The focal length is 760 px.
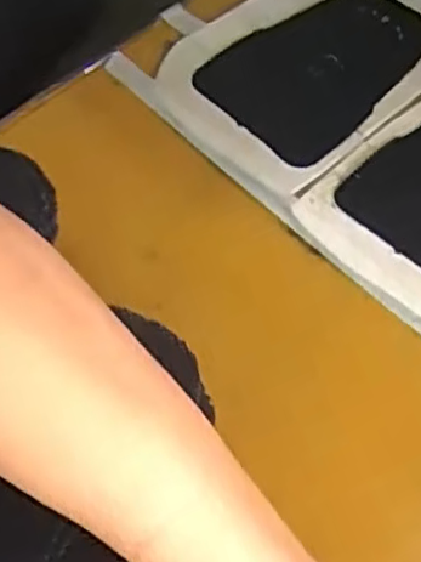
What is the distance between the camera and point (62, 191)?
451mm

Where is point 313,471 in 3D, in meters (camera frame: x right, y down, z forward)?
(0.048, 0.089, 0.353)

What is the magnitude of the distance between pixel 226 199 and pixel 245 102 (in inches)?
2.75

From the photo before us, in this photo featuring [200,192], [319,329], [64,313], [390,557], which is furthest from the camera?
[200,192]

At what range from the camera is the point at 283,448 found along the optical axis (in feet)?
1.19

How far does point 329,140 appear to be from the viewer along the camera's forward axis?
1.428ft

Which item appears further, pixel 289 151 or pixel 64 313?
pixel 289 151

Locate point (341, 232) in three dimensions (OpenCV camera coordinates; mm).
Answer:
(71, -26, 409)

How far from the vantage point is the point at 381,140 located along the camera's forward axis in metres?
0.44

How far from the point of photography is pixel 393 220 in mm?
407

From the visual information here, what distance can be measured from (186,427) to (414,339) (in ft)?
0.54

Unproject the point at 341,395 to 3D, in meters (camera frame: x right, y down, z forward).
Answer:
(0.064, 0.056, 0.369)

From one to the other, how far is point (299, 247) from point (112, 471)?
8.14 inches

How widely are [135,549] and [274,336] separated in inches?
6.59

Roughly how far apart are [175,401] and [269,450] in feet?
0.41

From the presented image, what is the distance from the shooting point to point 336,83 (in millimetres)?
457

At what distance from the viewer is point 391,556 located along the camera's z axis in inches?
12.69

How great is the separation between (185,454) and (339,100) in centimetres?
27.2

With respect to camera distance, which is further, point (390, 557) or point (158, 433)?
point (390, 557)

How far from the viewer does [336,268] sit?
0.41 meters

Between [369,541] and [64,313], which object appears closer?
[64,313]

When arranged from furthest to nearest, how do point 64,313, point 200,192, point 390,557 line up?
point 200,192, point 390,557, point 64,313

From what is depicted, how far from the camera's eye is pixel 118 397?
0.24m
